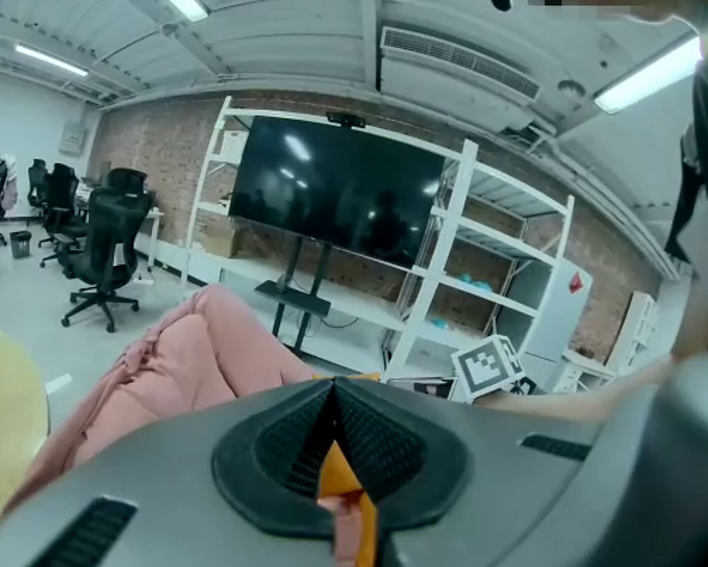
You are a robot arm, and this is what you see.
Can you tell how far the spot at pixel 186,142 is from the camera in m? 1.95 meters.
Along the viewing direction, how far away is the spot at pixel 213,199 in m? 2.08 meters.
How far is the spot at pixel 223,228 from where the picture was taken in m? 1.57 meters.
